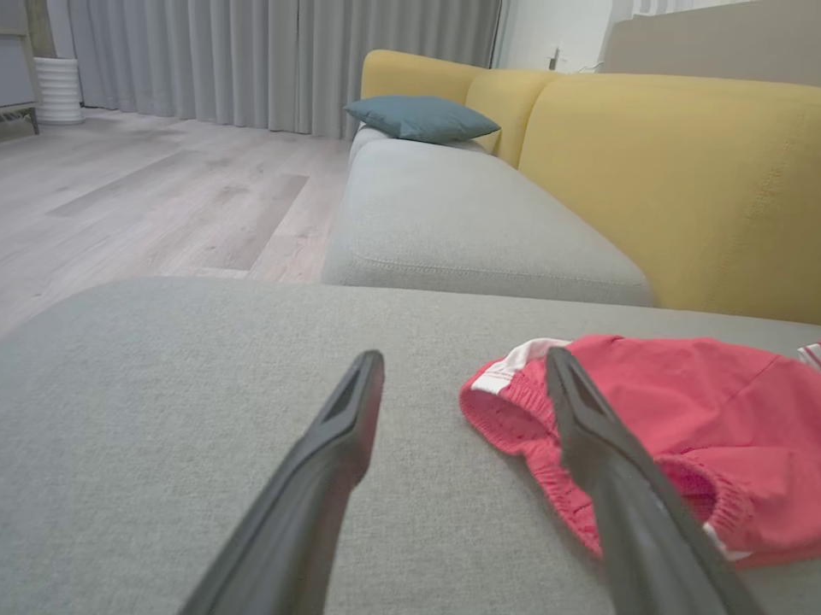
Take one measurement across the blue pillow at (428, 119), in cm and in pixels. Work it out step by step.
Physical span: about 56.3 cm
Opposite edges: (355, 117), (492, 121)
Span in the image = sqrt((492 - 355)^2 + (121 - 117)^2) = 137 px
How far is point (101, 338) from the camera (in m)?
0.310
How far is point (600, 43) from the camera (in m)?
1.660
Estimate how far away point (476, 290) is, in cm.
64.4
